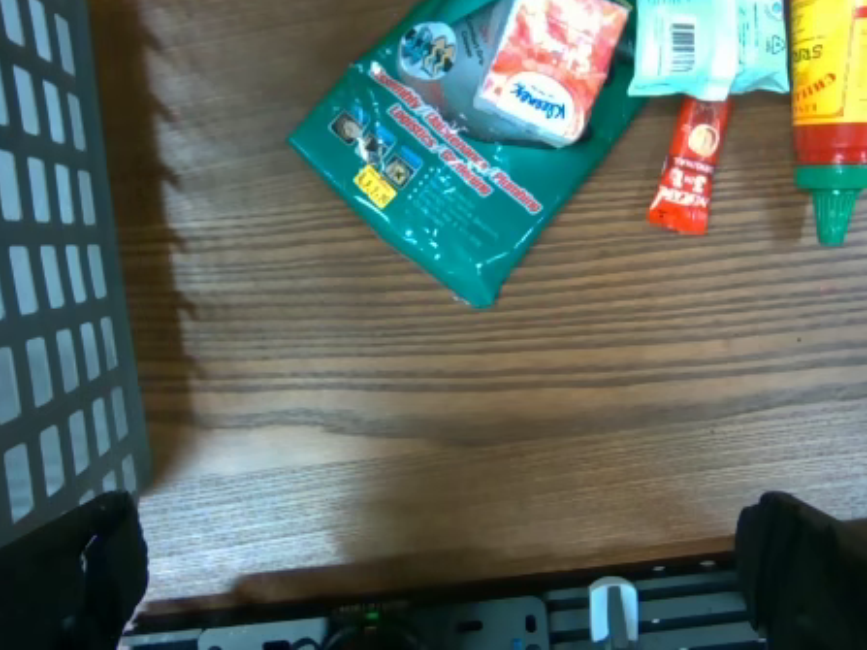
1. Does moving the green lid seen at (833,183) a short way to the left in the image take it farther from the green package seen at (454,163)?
No
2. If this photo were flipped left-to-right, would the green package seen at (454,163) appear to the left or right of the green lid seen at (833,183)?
Right
